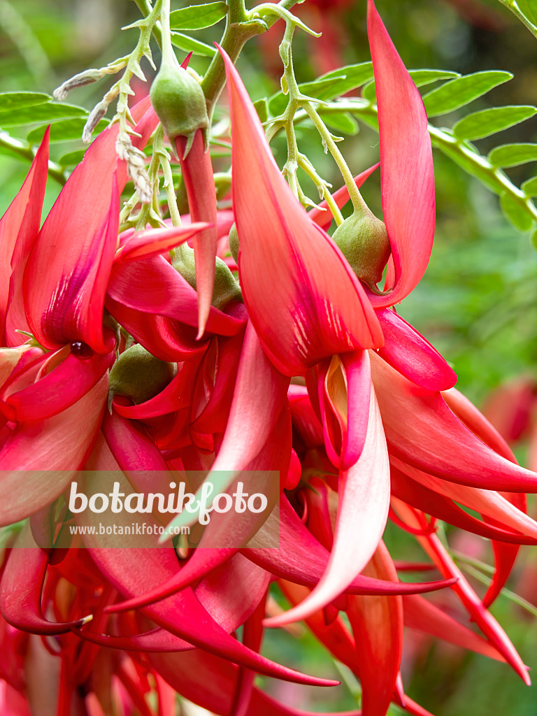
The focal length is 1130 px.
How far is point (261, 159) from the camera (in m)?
0.18
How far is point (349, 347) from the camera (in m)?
0.20
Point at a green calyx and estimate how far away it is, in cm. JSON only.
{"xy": [179, 102], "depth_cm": 19.6}
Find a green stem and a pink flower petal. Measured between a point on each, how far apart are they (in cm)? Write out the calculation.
Green stem: pixel (337, 157), depth ≈ 22.6 cm
Pink flower petal: pixel (288, 259), depth ≈ 19.0 cm
Gap in the image plane ≈ 2.6 cm
Depth gap = 22.6 − 19.0 = 3.6 cm
Distance = √(gap in the image plane² + depth gap²) = √(2.6² + 3.6²) = 4.4 cm
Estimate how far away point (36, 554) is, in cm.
22.6
